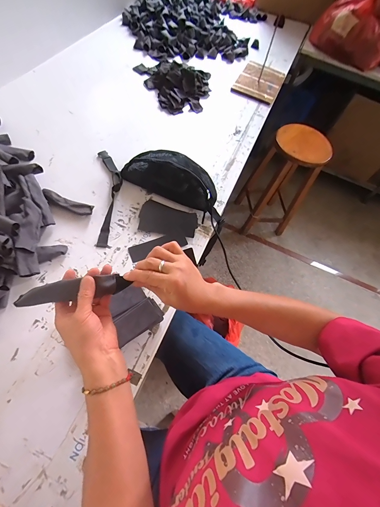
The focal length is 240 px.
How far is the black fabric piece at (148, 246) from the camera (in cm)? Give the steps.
Opposite edges: (129, 255), (185, 237)
Real span ~ 15.1 cm
Span in the image = sqrt((185 - 129)**2 + (255 - 237)**2) = 59 px
Depth = focal length * real span / span in the image = 240 * 15.1 / 59 = 61.4 cm
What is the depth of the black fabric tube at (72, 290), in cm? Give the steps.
Opposite edges: (17, 299), (131, 283)
Real span ~ 17.5 cm
Span in the image = sqrt((131 - 17)**2 + (299 - 283)**2) = 115 px
Depth = focal length * real span / span in the image = 240 * 17.5 / 115 = 36.5 cm
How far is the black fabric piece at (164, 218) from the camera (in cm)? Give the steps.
Opposite edges: (139, 213), (197, 227)
Real span ~ 16.4 cm
Span in the image = sqrt((197 - 139)**2 + (227 - 213)**2) = 60 px
Depth = focal length * real span / span in the image = 240 * 16.4 / 60 = 65.6 cm
